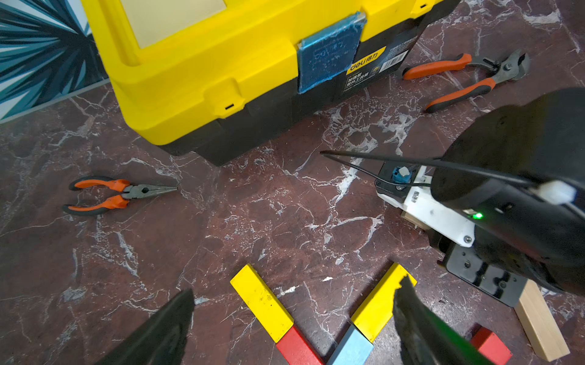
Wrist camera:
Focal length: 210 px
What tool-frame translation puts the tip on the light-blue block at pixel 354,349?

0.074m right, 0.190m down and 0.071m forward in the gripper frame.

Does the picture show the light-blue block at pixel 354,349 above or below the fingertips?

The light-blue block at pixel 354,349 appears below the fingertips in the picture.

